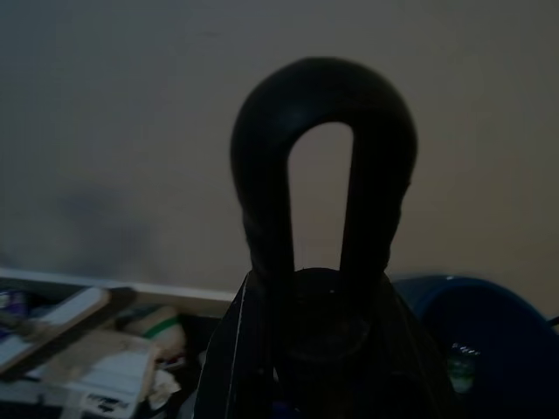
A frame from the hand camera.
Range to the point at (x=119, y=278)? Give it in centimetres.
59.4 centimeters
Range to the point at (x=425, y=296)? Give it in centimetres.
54.4 centimeters
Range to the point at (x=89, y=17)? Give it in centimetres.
29.4 centimeters
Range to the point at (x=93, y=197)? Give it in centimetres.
44.5 centimeters
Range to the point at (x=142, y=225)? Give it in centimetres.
48.3 centimeters
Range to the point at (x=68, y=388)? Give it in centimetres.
56.5 centimeters
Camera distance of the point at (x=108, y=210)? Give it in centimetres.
46.1 centimeters
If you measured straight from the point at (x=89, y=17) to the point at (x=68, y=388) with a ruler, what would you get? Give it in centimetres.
55.3 centimeters
